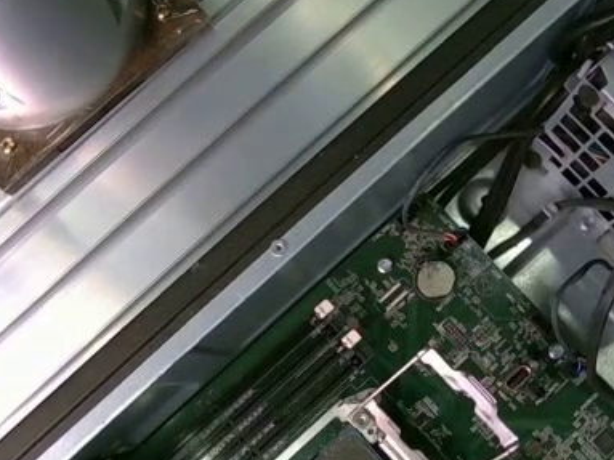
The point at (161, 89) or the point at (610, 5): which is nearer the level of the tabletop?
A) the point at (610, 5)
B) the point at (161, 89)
B) the point at (161, 89)

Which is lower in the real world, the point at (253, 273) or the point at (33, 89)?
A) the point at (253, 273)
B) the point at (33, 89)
B) the point at (33, 89)

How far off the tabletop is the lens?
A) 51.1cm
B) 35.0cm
B) 35.0cm

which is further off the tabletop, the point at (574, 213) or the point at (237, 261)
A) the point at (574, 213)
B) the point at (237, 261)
B) the point at (237, 261)

